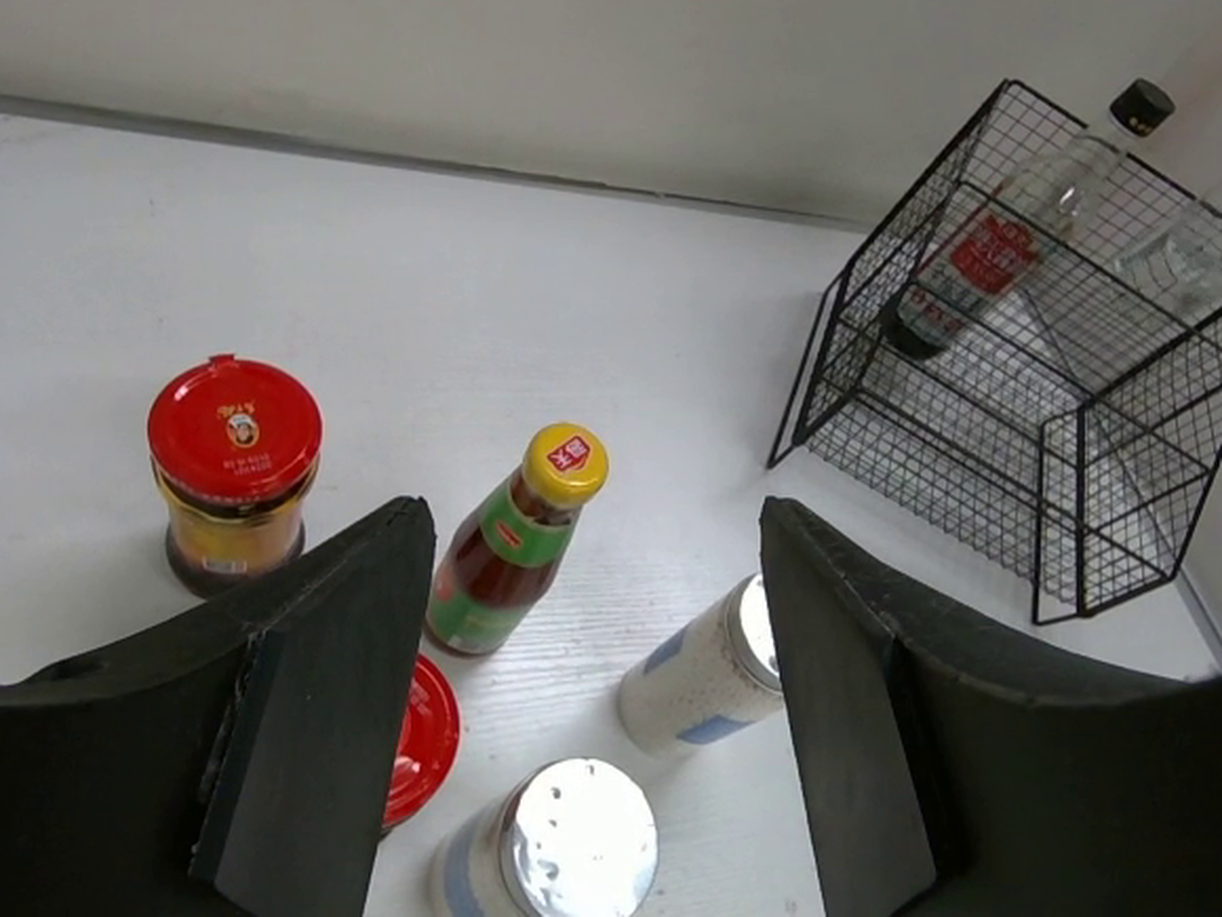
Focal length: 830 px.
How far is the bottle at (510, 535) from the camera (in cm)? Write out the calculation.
Actual size ≈ 4.5 cm
Edge pixels: (471, 515), (559, 560)
Size in the image = √((559 − 471)² + (560 − 515)²) = 99 px
Distance from the camera = focal length × actual size / size in the image = 830 × 4.5 / 99 = 37.7 cm
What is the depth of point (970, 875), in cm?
6.7
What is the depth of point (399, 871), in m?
0.389
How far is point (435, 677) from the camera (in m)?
0.314
